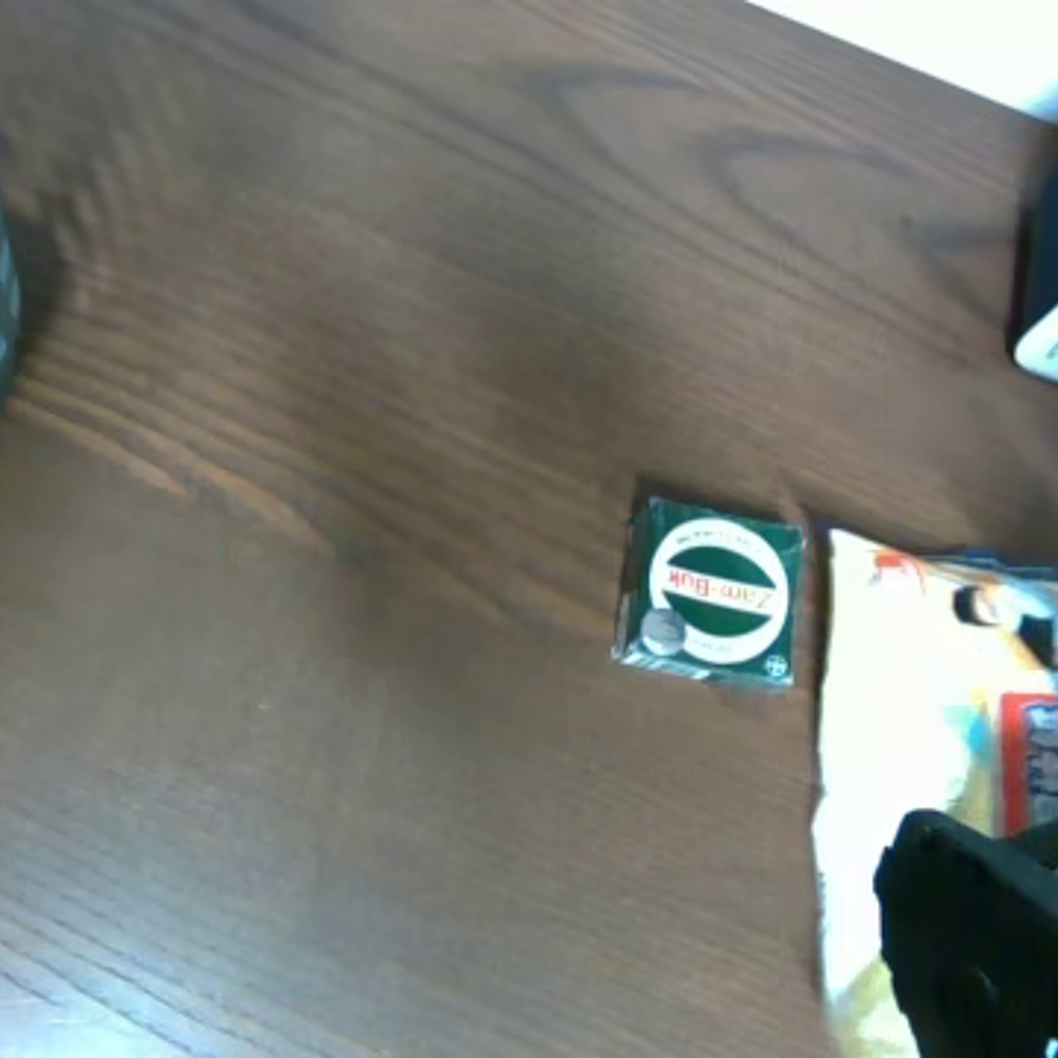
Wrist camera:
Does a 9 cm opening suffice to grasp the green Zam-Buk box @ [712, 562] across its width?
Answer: Yep.
